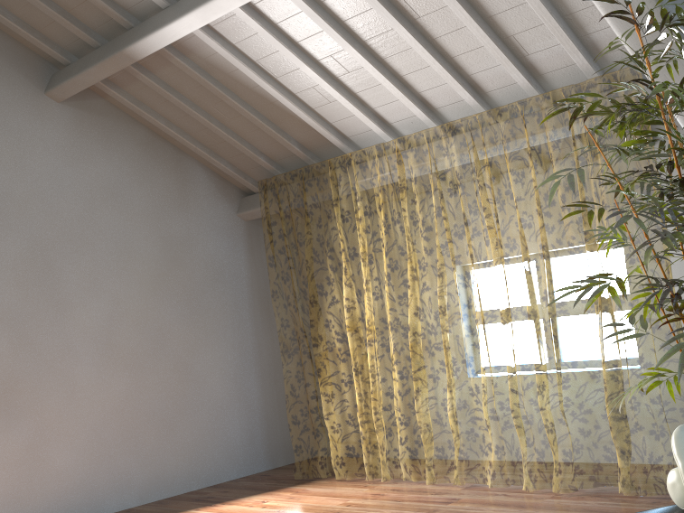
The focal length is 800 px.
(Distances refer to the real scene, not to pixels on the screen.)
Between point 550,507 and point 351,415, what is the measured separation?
39.4 ft

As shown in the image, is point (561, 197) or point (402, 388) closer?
point (561, 197)

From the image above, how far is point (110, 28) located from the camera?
19.0 feet

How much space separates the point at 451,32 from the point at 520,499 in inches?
118

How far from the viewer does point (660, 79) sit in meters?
4.19

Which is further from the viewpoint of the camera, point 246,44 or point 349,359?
point 349,359

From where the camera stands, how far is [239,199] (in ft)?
24.9

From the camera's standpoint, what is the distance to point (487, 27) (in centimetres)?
492

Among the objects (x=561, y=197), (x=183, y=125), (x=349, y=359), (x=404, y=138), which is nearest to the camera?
(x=183, y=125)

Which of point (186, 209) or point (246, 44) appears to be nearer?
point (246, 44)

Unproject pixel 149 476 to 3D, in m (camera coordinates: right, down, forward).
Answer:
(-1.53, 1.75, 6.47)

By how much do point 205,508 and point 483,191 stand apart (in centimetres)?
1644

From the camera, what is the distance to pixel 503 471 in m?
13.2

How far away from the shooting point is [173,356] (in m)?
6.80

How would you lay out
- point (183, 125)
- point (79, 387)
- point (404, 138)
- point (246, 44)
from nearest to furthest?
point (246, 44), point (79, 387), point (183, 125), point (404, 138)

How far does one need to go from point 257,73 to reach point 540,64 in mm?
2016

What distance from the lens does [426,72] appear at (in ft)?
18.0

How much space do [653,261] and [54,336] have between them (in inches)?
355

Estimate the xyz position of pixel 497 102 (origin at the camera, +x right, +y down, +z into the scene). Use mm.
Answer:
(1095, -1085, 5593)

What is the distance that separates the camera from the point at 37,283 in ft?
19.8

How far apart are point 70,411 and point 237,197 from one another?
2.49 meters

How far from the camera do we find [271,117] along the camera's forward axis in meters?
6.39

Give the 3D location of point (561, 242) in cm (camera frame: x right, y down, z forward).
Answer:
(363, -23, 1307)
